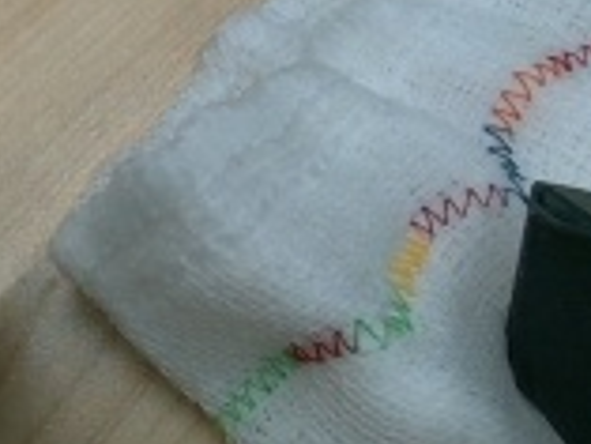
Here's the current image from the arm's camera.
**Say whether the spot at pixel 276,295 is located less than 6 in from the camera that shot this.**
Yes.

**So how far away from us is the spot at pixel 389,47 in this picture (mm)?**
103

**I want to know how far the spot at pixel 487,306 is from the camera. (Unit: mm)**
91

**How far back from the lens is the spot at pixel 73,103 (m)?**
0.119

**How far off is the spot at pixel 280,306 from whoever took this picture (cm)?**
8.1

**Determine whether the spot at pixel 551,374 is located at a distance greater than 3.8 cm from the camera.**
Yes.

